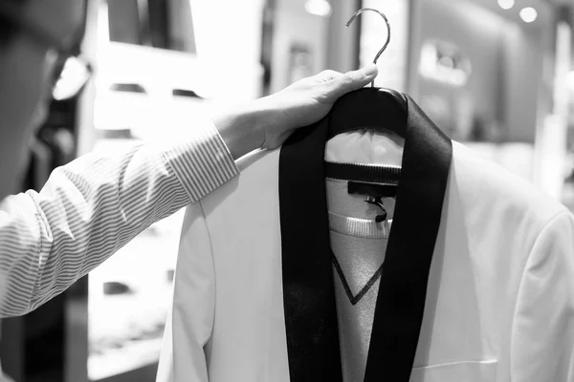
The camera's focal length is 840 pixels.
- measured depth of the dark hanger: 102.6 cm
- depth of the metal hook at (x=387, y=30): 103.0 cm
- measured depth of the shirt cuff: 101.8 cm
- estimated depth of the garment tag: 103.0 cm
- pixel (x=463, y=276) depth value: 99.8 cm
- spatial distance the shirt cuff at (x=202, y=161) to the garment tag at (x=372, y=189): 21.2 cm
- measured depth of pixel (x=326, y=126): 103.9 cm
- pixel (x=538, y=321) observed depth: 93.6 cm
